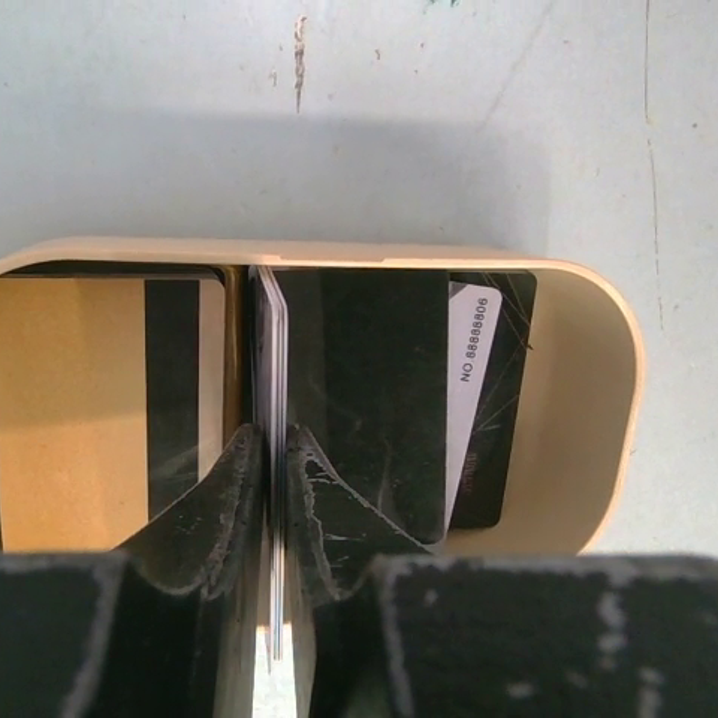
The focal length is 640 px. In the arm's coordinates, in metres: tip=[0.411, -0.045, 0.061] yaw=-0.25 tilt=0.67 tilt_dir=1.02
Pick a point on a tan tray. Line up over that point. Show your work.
Tan tray: at (582, 370)
Going straight down, the gripper lands at: (252, 405)
Gap right in the image ≈ 0.102 m
Gap up in the image ≈ 0.003 m
Image right, in the arm's axes = (cos(yaw), sin(yaw)) = (cos(-0.25), sin(-0.25)) = (0.969, -0.247)
Image up, in the arm's axes = (-sin(yaw), cos(yaw)) = (0.247, 0.969)
Move = gap right · image right + gap up · image up = 0.102 · (0.969, -0.247) + 0.003 · (0.247, 0.969) = (0.100, -0.022) m
New position = tip + move = (0.411, -0.045) + (0.100, -0.022) = (0.511, -0.067) m
Distance to move = √(0.100² + (-0.022)²) = 0.102 m
Lined up before the move (within 0.02 m)? 0.102 ≥ 0.02, so no
